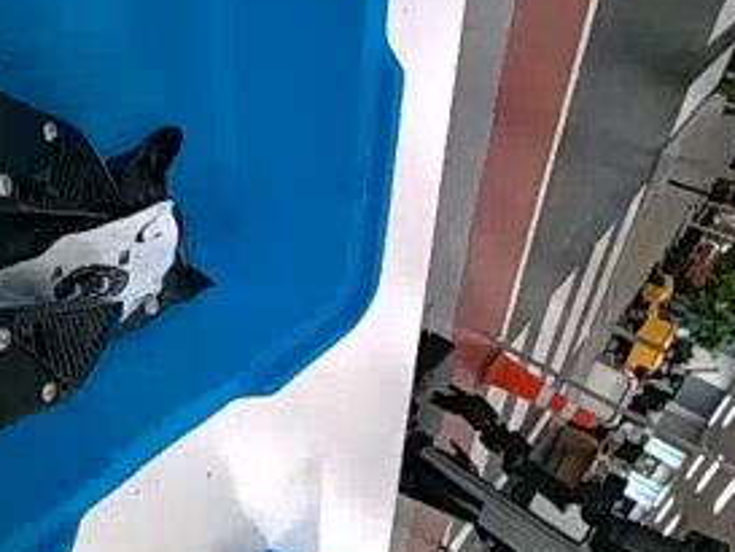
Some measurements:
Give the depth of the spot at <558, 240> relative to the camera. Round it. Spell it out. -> four hundred thirty centimetres
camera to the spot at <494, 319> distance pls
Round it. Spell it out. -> three hundred eighty-seven centimetres
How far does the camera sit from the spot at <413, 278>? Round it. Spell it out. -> fifty-one centimetres
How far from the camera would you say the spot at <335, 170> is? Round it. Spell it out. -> twenty-four centimetres
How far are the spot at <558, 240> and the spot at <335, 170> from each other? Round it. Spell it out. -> four hundred twenty-nine centimetres
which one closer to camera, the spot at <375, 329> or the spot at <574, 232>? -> the spot at <375, 329>
